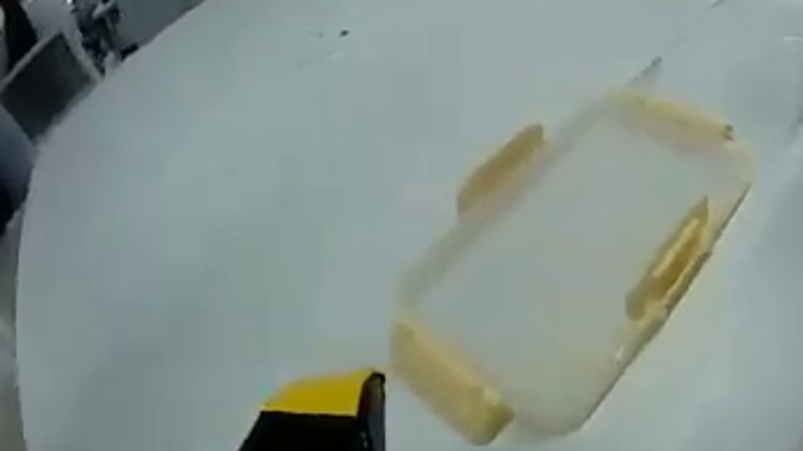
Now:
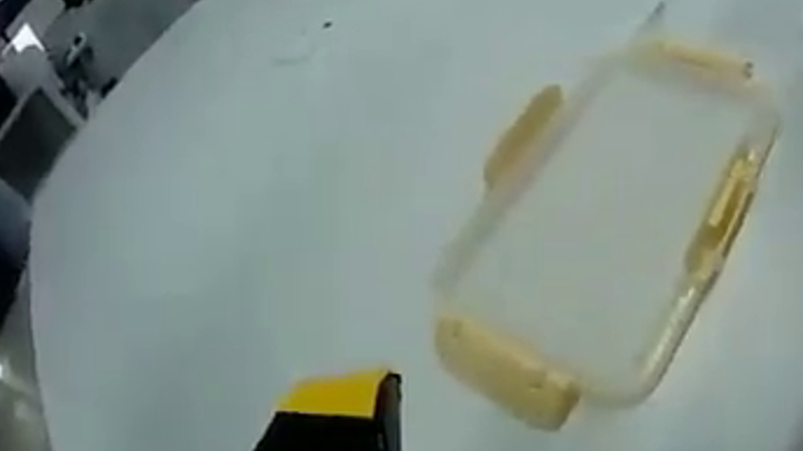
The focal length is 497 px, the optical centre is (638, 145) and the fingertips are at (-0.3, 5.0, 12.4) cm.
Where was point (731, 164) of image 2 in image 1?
[686, 223]
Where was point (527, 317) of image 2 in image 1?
[477, 337]
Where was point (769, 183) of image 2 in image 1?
[730, 242]
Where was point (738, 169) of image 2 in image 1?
[693, 229]
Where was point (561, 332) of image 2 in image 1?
[507, 355]
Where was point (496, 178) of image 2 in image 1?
[469, 205]
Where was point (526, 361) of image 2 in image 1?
[466, 377]
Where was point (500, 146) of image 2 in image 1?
[476, 175]
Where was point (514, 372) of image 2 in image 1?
[454, 386]
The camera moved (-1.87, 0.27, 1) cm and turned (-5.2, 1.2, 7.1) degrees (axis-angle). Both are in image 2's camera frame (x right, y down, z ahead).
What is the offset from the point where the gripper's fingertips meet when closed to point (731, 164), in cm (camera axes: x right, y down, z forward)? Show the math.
Same point in image 1: (686, 223)
Lens distortion: small
Without the rotation = (686, 223) rotated by (5.2, -1.2, -7.1) degrees = (682, 172)
Shift in x = 682 - 731 = -49 px
Pixels from centre = 682 - 638 = 44 px
Depth = (focal length * move right - pixels from centre * move ahead) / shift = (497 * (-1.87) - 44 * 1) / (-49) = (-929.39 - 44) / (-49) = -973.39 / (-49) = 19.9 cm
Right of the camera = (x - centre x) * depth / focal length = (731 - 638) * 19.9 / 497 = 3.7 cm
Down from the camera = (y - centre y) * depth / focal length = (164 - 145) * 19.9 / 497 = 0.8 cm
From the fingertips = (right, down, depth) - fingertips = (3.7, 0.8, 19.9) - (-0.3, 5.0, 12.4) = (4.0, -4.2, 7.5) cm
Would closing now pinch that exact spot? no
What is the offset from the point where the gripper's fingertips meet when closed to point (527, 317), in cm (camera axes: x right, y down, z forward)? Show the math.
Same point in image 1: (477, 337)
Lens distortion: too large to triangulate
Depth ~ 19.3 cm
Right of the camera ~ -4.6 cm
Down from the camera ~ 7.1 cm
From the fingertips = (right, down, depth) - fingertips = (-4.6, 7.1, 19.3) - (-0.3, 5.0, 12.4) = (-4.3, 2.1, 6.9) cm
Would closing now pinch that exact spot? no
